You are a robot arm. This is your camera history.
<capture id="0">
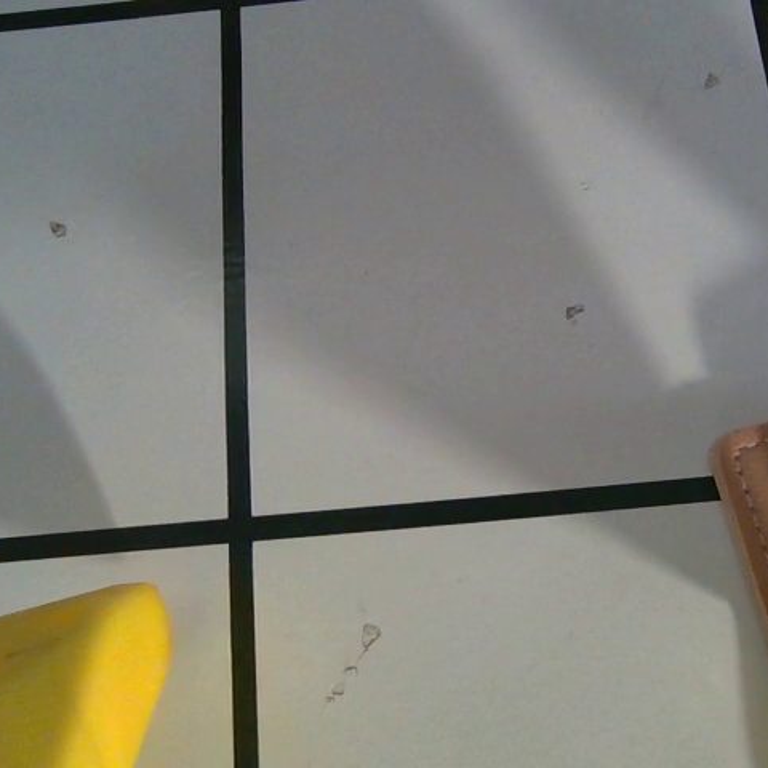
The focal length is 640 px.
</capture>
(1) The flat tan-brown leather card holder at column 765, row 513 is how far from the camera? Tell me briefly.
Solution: It's 10.0 cm away.
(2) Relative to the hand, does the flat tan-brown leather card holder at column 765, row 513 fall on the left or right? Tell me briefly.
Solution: right
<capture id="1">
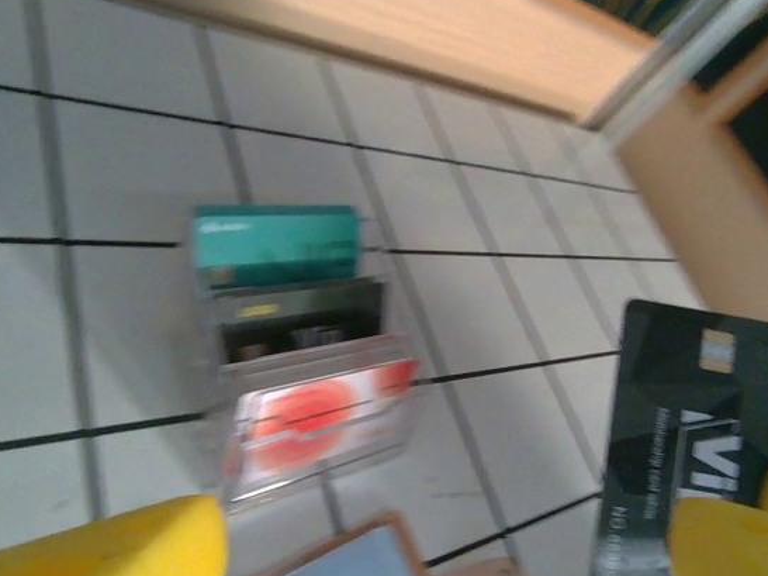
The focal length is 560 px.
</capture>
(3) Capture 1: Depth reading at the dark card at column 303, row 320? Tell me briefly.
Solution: Maybe 26.5 cm.
